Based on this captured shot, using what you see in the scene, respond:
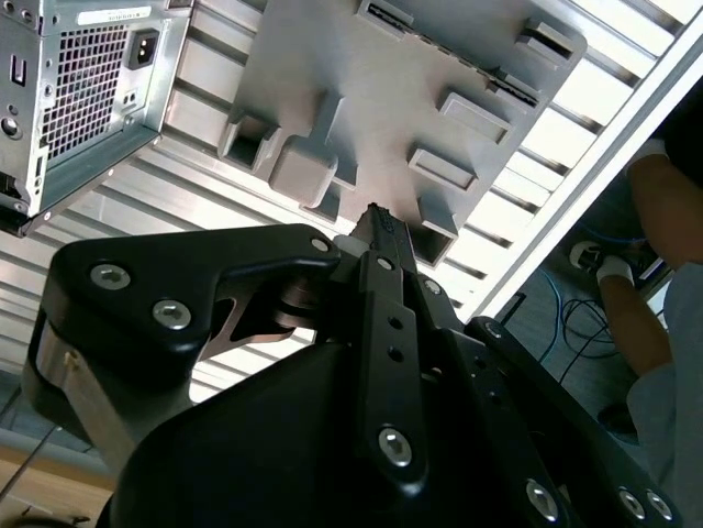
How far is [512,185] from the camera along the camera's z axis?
1.215ft

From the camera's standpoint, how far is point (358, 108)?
336 millimetres

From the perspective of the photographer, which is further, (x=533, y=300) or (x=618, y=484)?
(x=533, y=300)

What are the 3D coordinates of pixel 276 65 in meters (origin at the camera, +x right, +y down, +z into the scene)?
(-0.055, -0.146, 0.323)

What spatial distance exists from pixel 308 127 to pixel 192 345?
298mm

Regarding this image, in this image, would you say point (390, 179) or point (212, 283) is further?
point (390, 179)

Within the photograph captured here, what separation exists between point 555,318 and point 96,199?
1448 millimetres

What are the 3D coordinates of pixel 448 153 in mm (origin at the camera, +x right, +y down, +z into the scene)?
(79, -86, 350)

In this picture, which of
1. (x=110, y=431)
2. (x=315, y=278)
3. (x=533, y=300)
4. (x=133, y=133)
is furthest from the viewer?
(x=533, y=300)

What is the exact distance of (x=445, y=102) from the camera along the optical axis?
0.321 meters

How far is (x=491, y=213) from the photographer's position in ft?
1.267

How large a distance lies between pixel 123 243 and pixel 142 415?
3.5 cm

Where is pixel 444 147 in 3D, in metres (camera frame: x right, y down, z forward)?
(0.076, -0.090, 0.349)

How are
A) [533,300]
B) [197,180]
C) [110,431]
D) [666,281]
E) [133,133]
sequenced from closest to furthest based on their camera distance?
[110,431], [133,133], [197,180], [666,281], [533,300]

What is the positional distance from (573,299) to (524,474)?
1.543m

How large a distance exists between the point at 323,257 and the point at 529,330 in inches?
60.81

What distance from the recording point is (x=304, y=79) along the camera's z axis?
1.074 ft

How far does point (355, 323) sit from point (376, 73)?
0.273 metres

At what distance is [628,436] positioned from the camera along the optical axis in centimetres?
176.6

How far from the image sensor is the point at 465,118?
329 millimetres

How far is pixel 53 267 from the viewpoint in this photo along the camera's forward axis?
2.99 inches

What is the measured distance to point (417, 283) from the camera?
126mm
